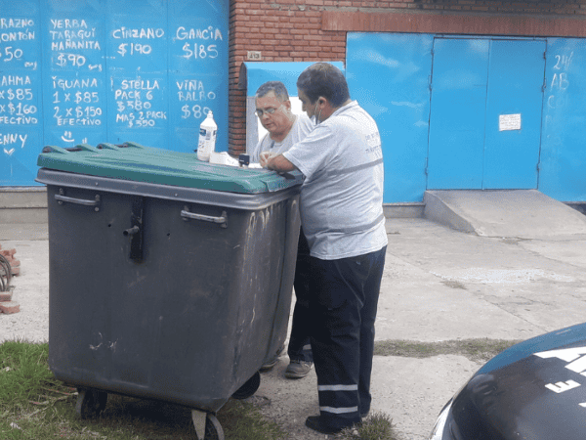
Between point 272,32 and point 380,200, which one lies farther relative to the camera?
point 272,32

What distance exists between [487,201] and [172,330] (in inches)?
298

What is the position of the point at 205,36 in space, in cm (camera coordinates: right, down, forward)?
(-119, -249, 931)

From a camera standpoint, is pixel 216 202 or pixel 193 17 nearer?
pixel 216 202

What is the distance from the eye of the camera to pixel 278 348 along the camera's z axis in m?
3.77

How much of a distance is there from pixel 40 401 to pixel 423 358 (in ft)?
7.61

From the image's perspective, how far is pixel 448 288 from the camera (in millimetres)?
6149

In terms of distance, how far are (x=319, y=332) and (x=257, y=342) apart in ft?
1.09

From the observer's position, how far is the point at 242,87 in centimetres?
899

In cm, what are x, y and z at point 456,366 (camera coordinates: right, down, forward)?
(100, 90, 429)

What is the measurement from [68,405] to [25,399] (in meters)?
0.22

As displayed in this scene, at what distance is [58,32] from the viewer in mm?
8816

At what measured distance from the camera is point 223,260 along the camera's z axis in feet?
9.52

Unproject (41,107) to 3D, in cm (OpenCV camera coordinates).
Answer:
(-331, -149, 892)

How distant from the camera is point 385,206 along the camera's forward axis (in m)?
9.92

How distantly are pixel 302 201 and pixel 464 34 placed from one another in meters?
7.38

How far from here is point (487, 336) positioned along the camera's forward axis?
4.84 metres

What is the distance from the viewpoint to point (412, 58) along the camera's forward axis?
983 centimetres

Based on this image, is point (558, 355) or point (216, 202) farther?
point (216, 202)

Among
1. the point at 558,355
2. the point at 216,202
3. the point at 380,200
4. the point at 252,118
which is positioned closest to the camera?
the point at 558,355

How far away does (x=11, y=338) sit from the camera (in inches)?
171

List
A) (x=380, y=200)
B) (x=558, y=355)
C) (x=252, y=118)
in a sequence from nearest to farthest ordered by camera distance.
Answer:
(x=558, y=355)
(x=380, y=200)
(x=252, y=118)

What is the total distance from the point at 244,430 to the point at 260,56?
6.69 metres
